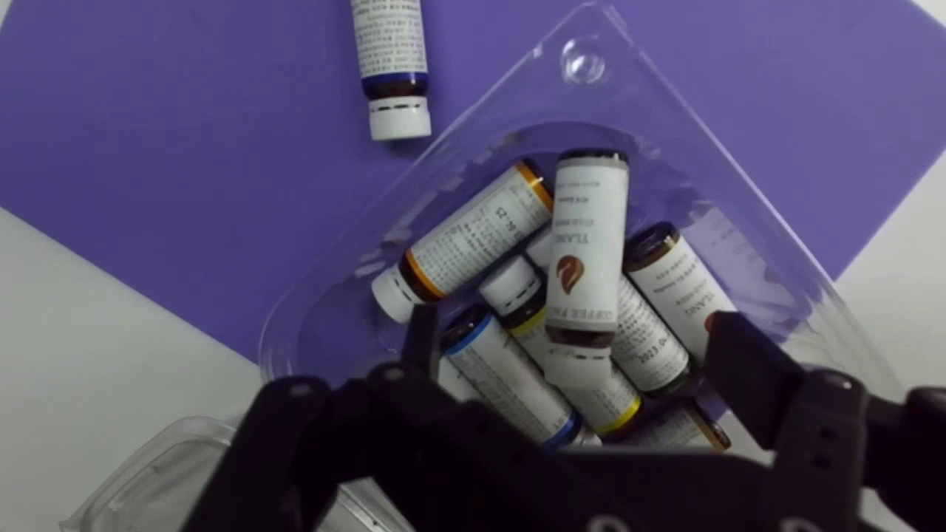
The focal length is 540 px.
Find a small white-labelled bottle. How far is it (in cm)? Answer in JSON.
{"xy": [389, 23], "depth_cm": 18.0}
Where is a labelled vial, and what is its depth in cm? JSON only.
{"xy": [507, 211], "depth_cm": 19.2}
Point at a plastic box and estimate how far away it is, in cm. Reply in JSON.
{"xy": [582, 97], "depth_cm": 20.5}
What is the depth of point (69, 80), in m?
0.212
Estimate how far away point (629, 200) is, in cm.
21.2
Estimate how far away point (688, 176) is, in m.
0.210
